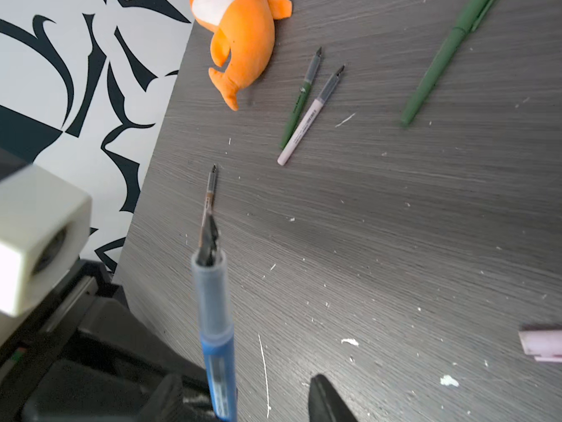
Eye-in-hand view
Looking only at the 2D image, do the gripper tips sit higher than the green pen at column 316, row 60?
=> No.
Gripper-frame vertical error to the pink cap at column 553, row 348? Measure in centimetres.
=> It's 5.1 cm down in the gripper's frame.
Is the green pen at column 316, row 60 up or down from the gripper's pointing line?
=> You'd move up.
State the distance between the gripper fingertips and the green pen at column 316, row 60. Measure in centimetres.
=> The gap is 35.8 cm.
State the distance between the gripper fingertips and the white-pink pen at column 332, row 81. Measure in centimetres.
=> The gap is 32.4 cm.
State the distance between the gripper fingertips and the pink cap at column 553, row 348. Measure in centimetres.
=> The gap is 20.4 cm.
